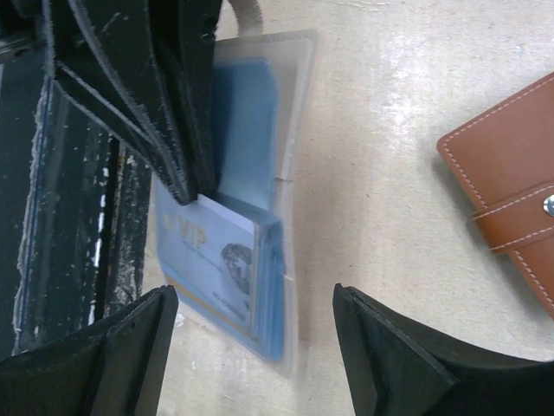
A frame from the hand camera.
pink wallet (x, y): no pink wallet in this image
depth to the brown wallet: 16.7 centimetres
